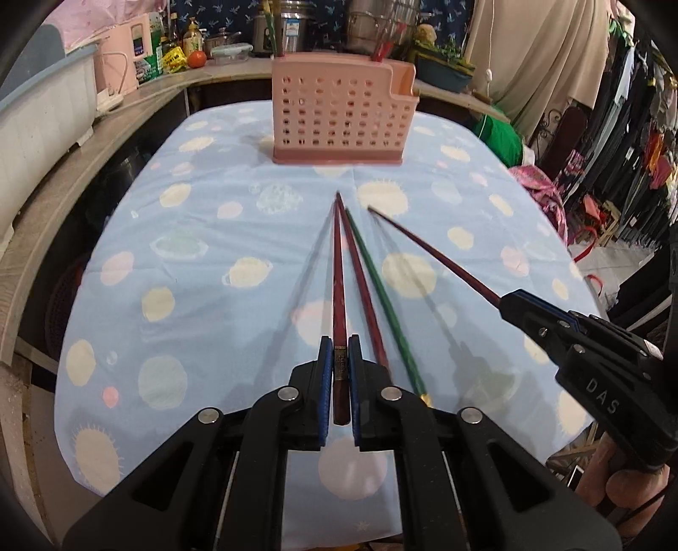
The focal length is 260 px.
### Need depth of the spot at pixel (148,197) from the camera.
Depth: 10.3 inches.

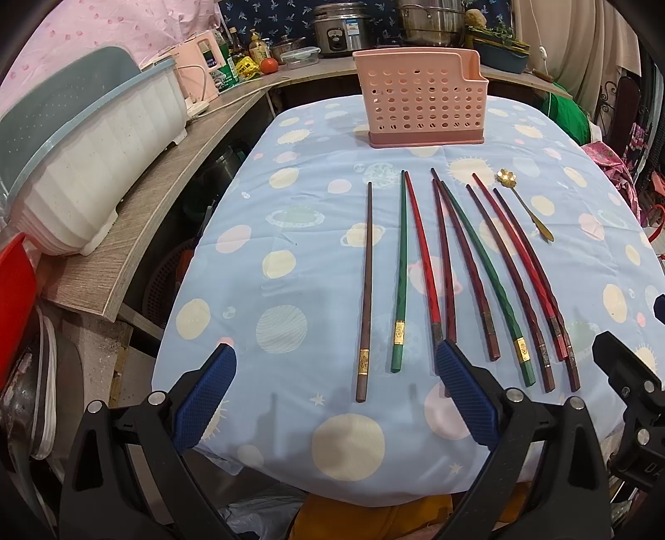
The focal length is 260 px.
### Need depth of the spot at pixel (388,96) from the camera.
Depth: 10.9 inches.

